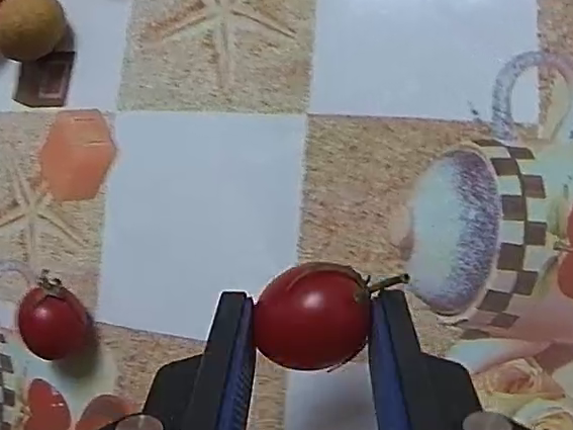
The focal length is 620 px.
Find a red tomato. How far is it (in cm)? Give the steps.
Pixel: (314, 317)
Edge pixels: (311, 262), (311, 370)
Span in pixels = 370 - 262 = 108 px
Actual span ~ 2.1 cm
Distance from the camera = focal length * actual span / span in pixels = 620 * 2.1 / 108 = 12.1 cm
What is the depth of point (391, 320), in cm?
10.5
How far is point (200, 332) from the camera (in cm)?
17.2
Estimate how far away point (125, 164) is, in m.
0.19
